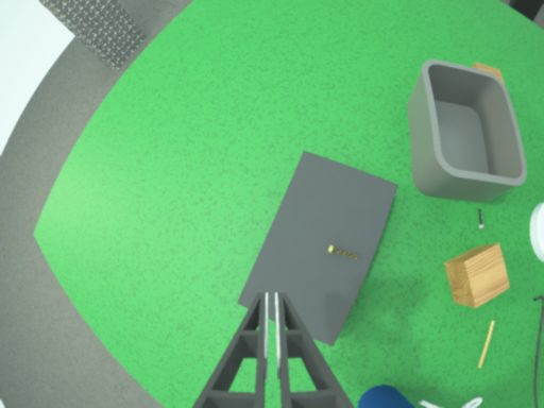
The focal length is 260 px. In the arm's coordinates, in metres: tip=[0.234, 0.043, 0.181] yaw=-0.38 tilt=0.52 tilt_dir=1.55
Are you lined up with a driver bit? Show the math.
Driver bit: pixel (487, 343)
Where the gripper would land: (300, 282)
Gap right in the image ≈ 0.238 m
Gap up in the image ≈ -0.107 m
Image right, in the arm's axes = (cos(yaw), sin(yaw)) = (cos(-0.38), sin(-0.38)) = (0.929, -0.371)
Image up, in the arm's axes = (-sin(yaw), cos(yaw)) = (0.371, 0.929)
Move = gap right · image right + gap up · image up = 0.238 · (0.929, -0.371) + (-0.107) · (0.371, 0.929) = (0.181, -0.188) m
Target = tip + move = (0.234, 0.043) + (0.181, -0.188) = (0.415, -0.145) m
Distance to move = √(0.181² + (-0.188)²) = 0.261 m
Lined up (within 0.02 m)? 0.261 ≥ 0.02, so no
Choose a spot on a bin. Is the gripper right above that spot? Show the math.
Bin: pixel (463, 133)
Where the gripper would land: (300, 282)
Gap right in the image ≈ 0.234 m
Gap up in the image ≈ 0.173 m
Image right, in the arm's axes = (cos(yaw), sin(yaw)) = (cos(-0.38), sin(-0.38)) = (0.929, -0.371)
Image up, in the arm's axes = (-sin(yaw), cos(yaw)) = (0.371, 0.929)
Move = gap right · image right + gap up · image up = 0.234 · (0.929, -0.371) + 0.173 · (0.371, 0.929) = (0.282, 0.074) m
Target = tip + move = (0.234, 0.043) + (0.282, 0.074) = (0.516, 0.117) m
Distance to move = √(0.282² + 0.074²) = 0.292 m
Lined up (within 0.02 m)? 0.292 ≥ 0.02, so no
